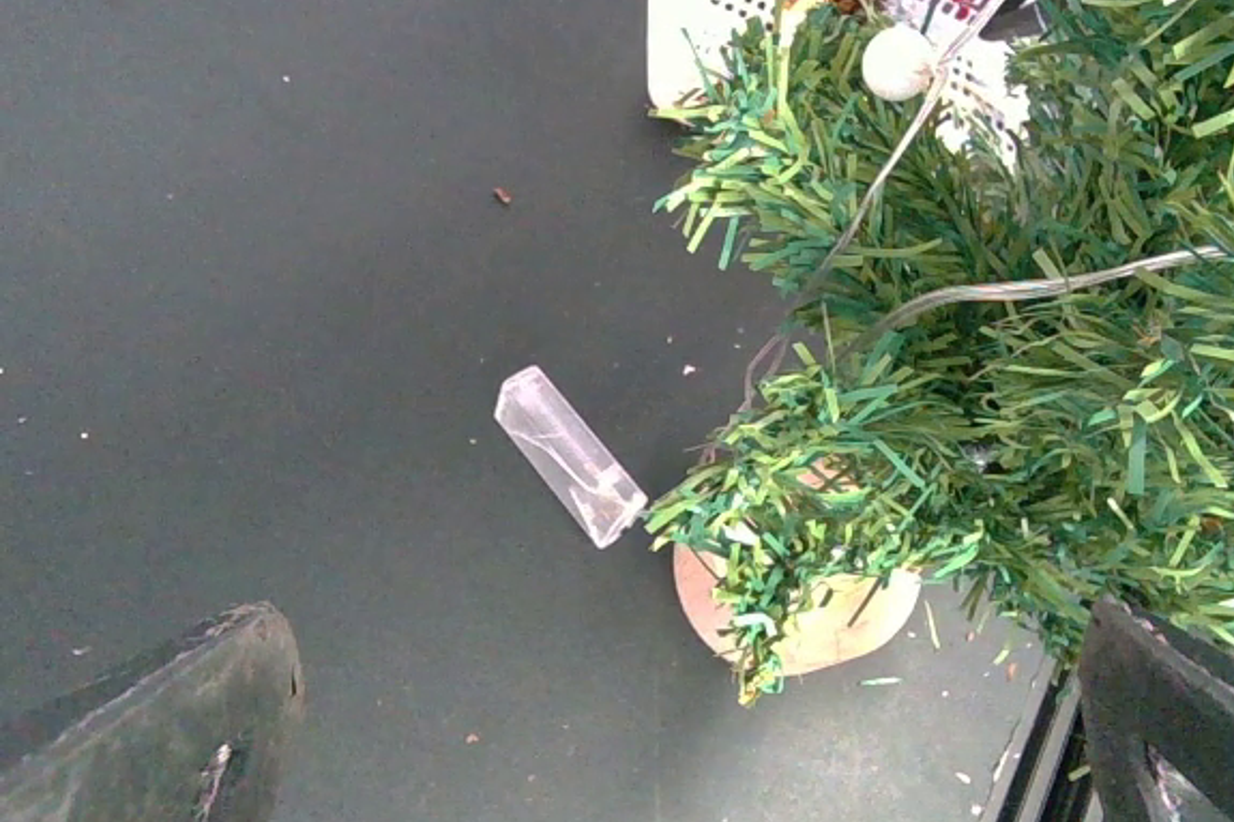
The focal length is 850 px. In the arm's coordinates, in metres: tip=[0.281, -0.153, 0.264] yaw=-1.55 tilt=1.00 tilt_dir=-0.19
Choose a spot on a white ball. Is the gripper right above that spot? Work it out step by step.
White ball: pixel (898, 59)
Where the gripper would land: (482, 778)
Gap right in the image ≈ 0.049 m
Gap up in the image ≈ 0.129 m
Image right, in the arm's axes = (cos(yaw), sin(yaw)) = (cos(-1.55), sin(-1.55)) = (0.021, -1.000)
Image up, in the arm's axes = (-sin(yaw), cos(yaw)) = (1.000, 0.021)
Move = gap right * image right + gap up * image up = 0.049 * (0.021, -1.000) + 0.129 * (1.000, 0.021) = (0.130, -0.046) m
Goal = tip + move = (0.281, -0.153) + (0.130, -0.046) = (0.411, -0.199) m
Distance to move = sqrt(0.130^2 + (-0.046)^2) = 0.138 m
Lined up (within 0.02 m)? 0.138 >= 0.02, so no
